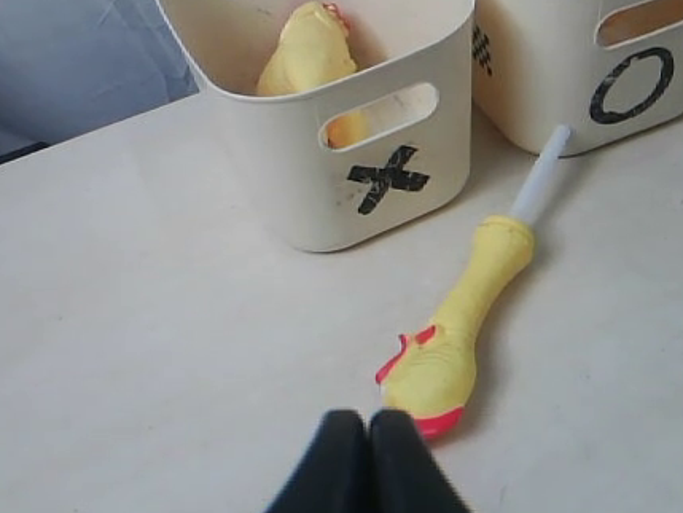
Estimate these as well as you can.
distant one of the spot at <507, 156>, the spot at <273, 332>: The spot at <507, 156>.
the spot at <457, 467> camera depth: 42.8 cm.
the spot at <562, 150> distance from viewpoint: 54.7 cm.
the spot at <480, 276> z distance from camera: 48.0 cm.
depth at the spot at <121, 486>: 45.6 cm.
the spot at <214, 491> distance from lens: 44.4 cm.
